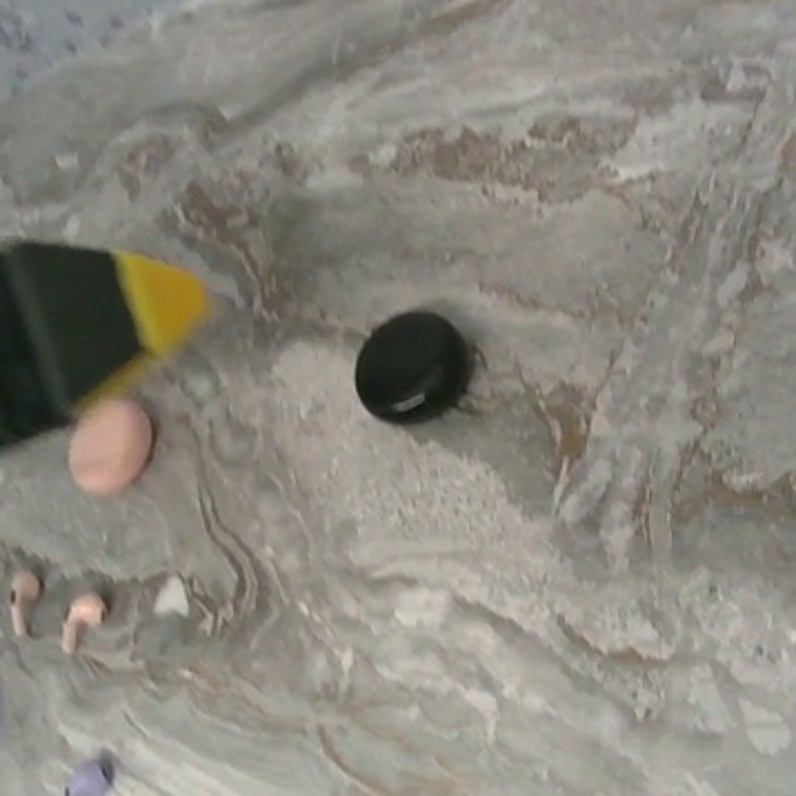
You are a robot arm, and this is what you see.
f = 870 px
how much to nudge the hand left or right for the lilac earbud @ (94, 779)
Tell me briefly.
Measured left/right from the fingertips, the lilac earbud @ (94, 779) sits 0.133 meters to the left.

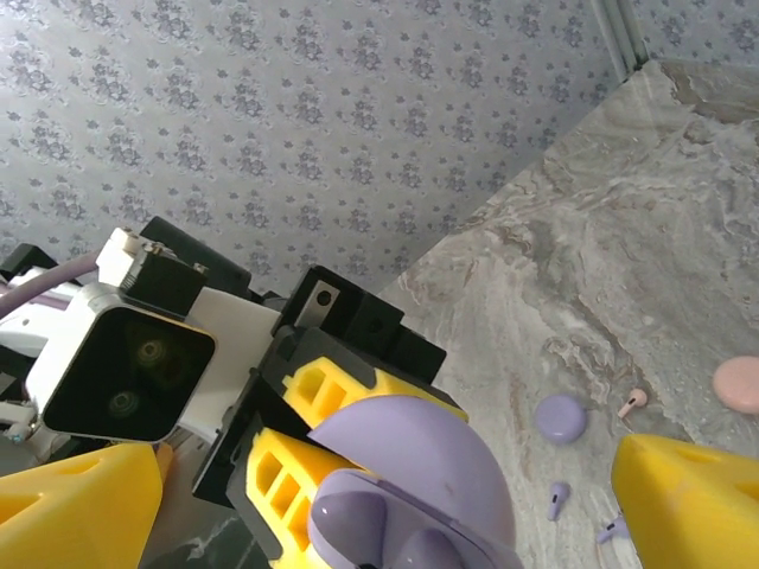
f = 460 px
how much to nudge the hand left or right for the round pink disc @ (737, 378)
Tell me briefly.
Measured left/right from the fingertips, the round pink disc @ (737, 378) sits 0.298 meters to the right.

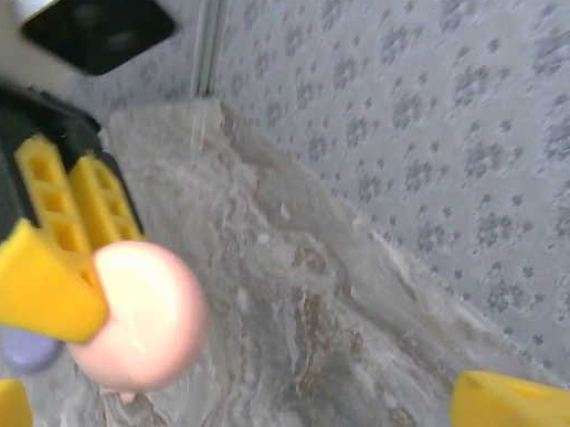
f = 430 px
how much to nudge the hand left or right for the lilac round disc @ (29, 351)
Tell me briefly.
Measured left/right from the fingertips, the lilac round disc @ (29, 351) sits 0.188 meters to the left.

